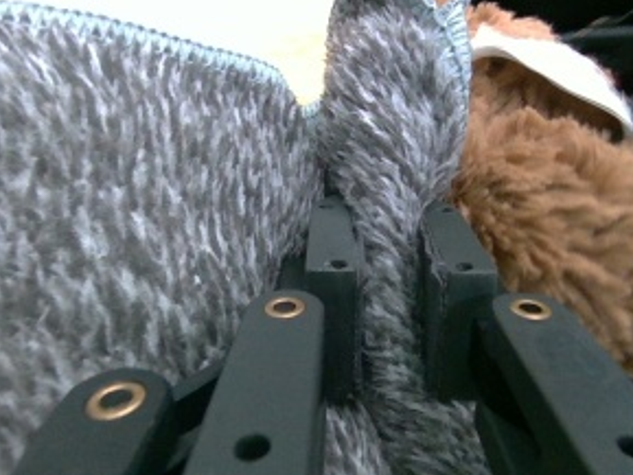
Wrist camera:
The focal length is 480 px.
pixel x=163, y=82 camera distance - 96 mm
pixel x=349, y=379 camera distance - 84 mm
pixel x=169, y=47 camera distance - 97 mm
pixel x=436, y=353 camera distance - 80 mm
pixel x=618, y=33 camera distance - 199 mm
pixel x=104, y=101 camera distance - 93 mm
